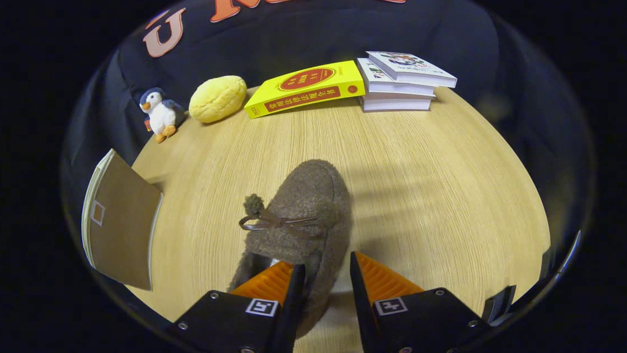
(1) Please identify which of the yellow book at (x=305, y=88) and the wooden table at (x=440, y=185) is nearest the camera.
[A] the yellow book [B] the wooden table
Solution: B
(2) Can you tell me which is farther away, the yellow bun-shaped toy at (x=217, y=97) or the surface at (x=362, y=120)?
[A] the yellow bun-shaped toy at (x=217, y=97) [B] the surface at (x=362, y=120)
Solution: A
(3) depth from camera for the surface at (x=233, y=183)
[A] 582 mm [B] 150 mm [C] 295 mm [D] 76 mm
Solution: C
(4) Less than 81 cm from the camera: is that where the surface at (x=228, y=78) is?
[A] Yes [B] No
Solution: A
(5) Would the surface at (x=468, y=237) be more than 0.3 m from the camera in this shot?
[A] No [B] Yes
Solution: A
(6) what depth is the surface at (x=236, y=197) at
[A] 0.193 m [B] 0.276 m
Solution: B
